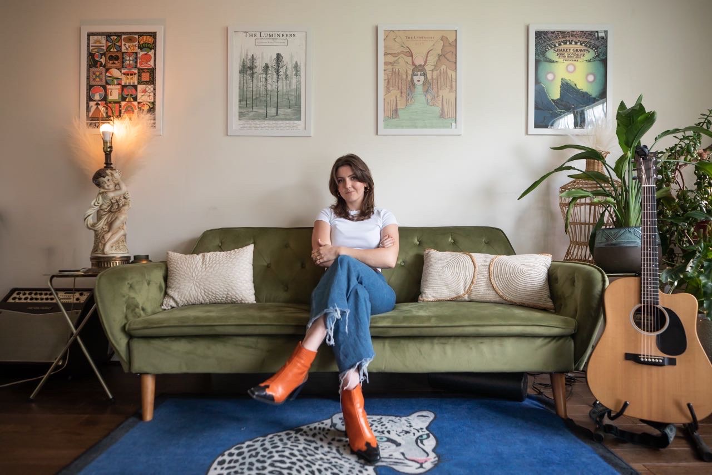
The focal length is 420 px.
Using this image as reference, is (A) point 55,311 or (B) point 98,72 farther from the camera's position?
(B) point 98,72

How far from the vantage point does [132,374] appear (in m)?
2.41

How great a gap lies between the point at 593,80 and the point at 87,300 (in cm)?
326

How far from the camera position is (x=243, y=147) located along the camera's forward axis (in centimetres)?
269

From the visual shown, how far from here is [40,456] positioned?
57.1 inches

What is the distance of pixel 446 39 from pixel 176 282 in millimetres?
2159

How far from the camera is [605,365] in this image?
1573 millimetres

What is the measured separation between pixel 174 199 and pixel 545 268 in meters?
2.21

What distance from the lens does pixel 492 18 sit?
2684 mm

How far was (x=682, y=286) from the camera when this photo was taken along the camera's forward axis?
214 centimetres

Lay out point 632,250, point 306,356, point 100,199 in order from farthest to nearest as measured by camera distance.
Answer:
point 100,199
point 632,250
point 306,356

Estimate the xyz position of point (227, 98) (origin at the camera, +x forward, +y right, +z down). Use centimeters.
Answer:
(268, -81, -88)

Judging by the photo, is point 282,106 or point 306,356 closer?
point 306,356

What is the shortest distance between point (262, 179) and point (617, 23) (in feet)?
8.12

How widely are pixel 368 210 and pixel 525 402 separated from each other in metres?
1.17

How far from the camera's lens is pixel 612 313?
161 cm

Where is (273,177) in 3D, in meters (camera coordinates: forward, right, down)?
(2.69, -0.52, -0.38)

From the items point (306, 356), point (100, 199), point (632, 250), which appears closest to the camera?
point (306, 356)

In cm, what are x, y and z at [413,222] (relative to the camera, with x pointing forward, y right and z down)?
(268, 36, -10)

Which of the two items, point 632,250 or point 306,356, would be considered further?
point 632,250

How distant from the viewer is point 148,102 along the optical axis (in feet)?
8.82

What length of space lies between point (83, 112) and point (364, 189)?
193cm

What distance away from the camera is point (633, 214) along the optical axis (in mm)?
2051
